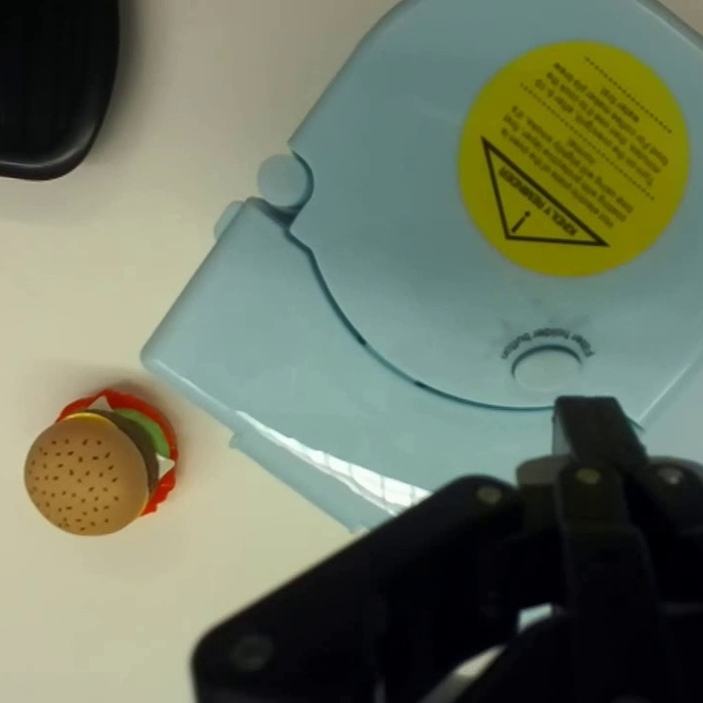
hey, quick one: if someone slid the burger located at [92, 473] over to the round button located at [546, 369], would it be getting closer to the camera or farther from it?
closer
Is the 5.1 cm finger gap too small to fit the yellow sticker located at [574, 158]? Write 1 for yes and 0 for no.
1
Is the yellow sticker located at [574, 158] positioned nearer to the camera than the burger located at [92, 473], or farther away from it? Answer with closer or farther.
closer
